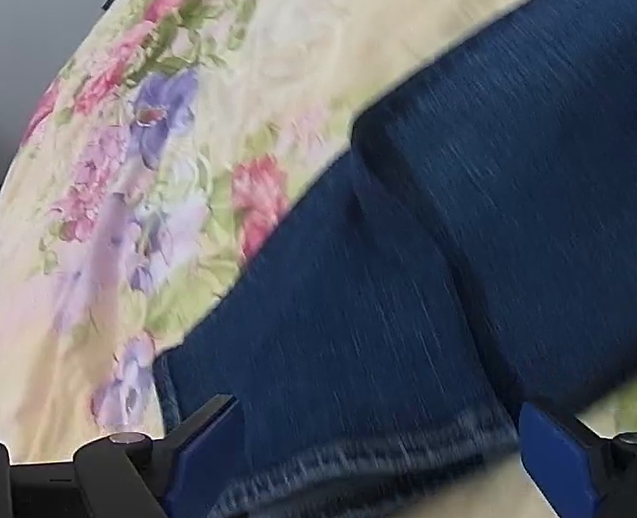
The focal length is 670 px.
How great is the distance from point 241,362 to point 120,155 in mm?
328

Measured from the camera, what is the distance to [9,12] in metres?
1.78

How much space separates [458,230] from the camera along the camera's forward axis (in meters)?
0.29

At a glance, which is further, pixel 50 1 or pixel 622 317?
pixel 50 1

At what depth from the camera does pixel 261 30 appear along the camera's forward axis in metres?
0.49

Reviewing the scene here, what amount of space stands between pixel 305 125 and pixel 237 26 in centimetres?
18.4

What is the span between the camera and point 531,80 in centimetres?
28.6

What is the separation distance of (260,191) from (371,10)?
0.13 m

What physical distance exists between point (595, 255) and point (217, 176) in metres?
0.28

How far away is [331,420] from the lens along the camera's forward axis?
0.29 metres

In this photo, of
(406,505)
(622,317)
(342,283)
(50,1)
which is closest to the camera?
(622,317)

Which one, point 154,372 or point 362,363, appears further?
point 154,372

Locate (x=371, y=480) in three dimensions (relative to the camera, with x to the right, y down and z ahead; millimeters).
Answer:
(20, 89, 257)

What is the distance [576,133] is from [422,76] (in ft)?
0.32

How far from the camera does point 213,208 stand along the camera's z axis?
0.44 metres

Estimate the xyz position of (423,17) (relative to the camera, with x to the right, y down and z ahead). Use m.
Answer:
(0.058, -0.139, 0.362)

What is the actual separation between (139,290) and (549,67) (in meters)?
0.33

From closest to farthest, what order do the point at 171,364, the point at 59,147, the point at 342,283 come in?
the point at 342,283
the point at 171,364
the point at 59,147

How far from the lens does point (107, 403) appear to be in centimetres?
45.0

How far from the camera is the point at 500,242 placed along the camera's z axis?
270 millimetres

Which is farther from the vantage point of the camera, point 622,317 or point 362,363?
point 362,363

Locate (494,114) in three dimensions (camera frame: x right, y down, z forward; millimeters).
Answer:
(81, -67, 295)

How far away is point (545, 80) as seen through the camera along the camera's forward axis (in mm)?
280
